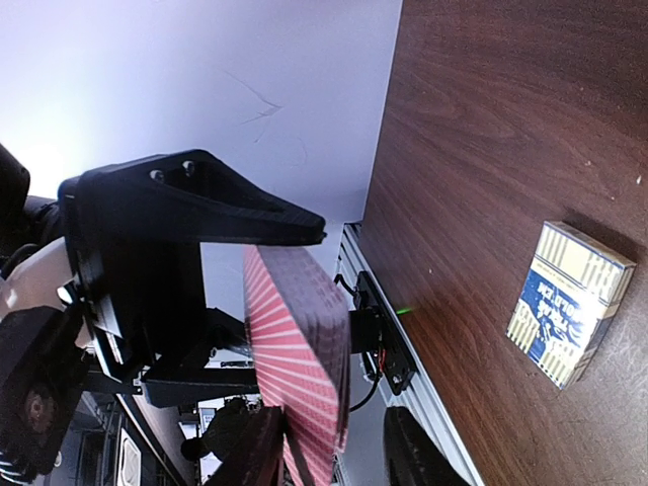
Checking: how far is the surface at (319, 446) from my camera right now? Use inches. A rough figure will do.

3 inches

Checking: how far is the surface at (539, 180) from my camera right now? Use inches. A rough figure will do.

8 inches

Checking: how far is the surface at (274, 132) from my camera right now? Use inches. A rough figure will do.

20 inches

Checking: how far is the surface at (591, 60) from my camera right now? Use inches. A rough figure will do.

6 inches

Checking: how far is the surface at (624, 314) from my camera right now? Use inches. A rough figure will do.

6 inches

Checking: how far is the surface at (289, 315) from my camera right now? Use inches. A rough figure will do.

3 inches

